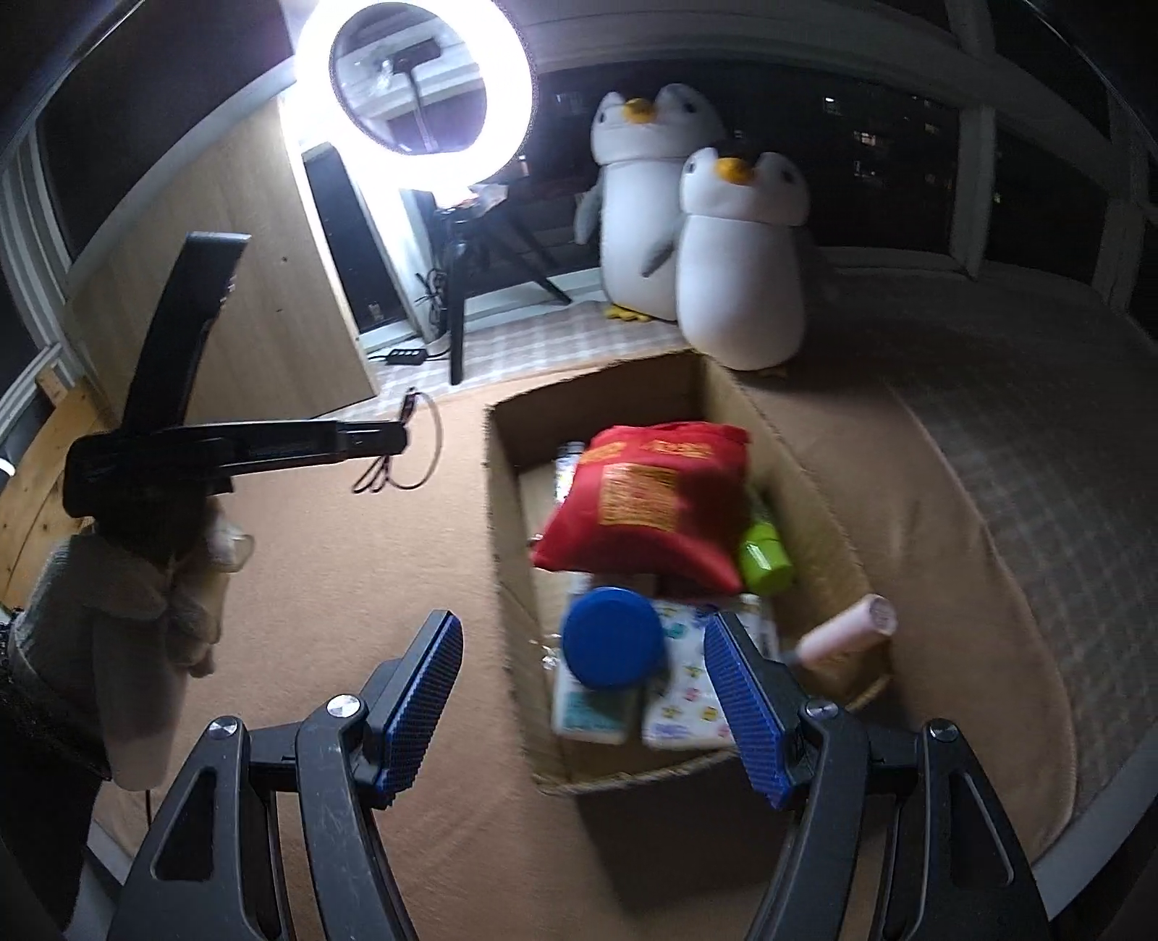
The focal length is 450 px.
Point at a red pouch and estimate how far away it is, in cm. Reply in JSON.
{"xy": [657, 501], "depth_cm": 21.5}
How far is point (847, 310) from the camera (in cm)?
43.0
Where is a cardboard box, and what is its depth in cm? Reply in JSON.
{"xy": [677, 386], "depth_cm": 33.1}
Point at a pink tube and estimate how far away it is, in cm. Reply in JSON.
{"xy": [858, 628], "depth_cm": 15.4}
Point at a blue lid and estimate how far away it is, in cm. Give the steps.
Pixel: (613, 632)
Opposite edges: (562, 638), (663, 638)
Apparent span = 663 − 562 = 101 px
Physical span ≈ 4.6 cm
Depth = focal length × physical span ÷ apparent span = 450 × 4.6 ÷ 101 = 20.5 cm
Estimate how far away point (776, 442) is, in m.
0.246
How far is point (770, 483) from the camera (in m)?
0.258
